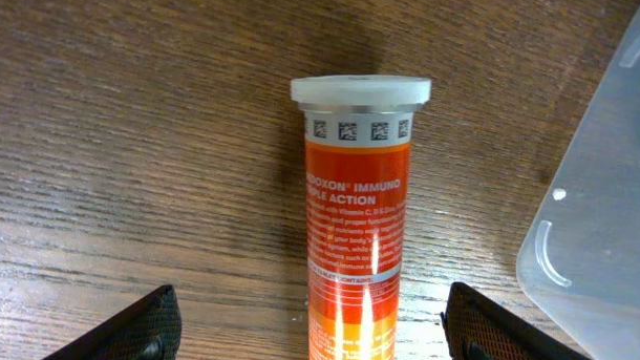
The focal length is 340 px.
Report the depth value at pixel (195,47). Use m. -> The depth is 0.100 meters.
How far does pixel (18,49) lie from the point of view of this shot in m? -> Maybe 0.095 meters.
Please report the distance between the lens and pixel (452,260). Use m. -> Roughly 0.128 meters from the viewpoint.
Looking from the camera, how much further away is pixel (224,104) than pixel (388,188) in m? -> I'd say 0.021 meters.
